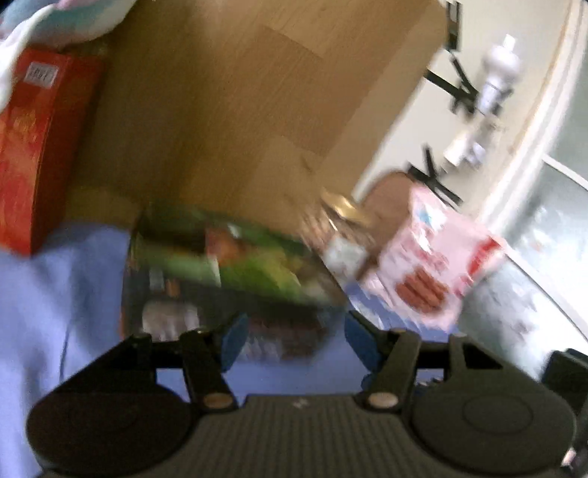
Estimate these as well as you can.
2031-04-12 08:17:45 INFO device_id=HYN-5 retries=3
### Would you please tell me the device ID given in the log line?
The device ID is HYN-5.

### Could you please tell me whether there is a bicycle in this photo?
No, there isn't.

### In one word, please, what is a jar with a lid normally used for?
Storage

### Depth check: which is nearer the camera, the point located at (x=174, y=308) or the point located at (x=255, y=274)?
point located at (x=174, y=308)

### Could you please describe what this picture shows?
A dark gripper reaches toward a blue surface holding a dark open box of items, a clear jar with a gold lid and a pink and white package, with a brown wooden panel behind them.

